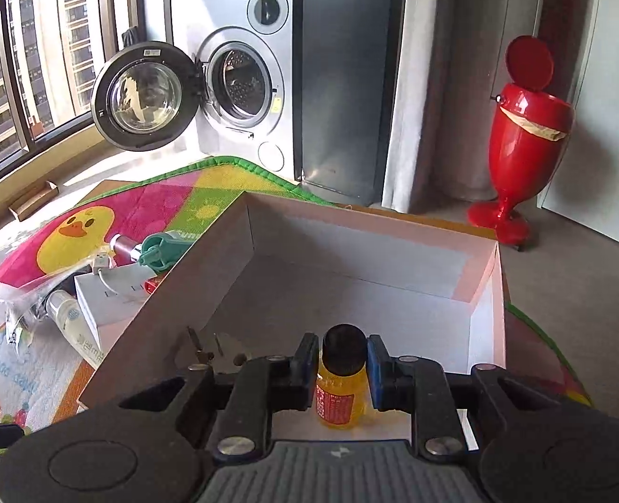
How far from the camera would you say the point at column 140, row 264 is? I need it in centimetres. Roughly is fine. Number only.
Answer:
26
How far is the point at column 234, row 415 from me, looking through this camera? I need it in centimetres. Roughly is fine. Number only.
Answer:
7
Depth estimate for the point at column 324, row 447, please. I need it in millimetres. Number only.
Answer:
55
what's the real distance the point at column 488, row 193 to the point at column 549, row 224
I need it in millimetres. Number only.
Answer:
315
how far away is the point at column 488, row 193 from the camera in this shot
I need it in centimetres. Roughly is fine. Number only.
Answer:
123
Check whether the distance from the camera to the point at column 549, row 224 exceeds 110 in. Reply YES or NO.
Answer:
NO
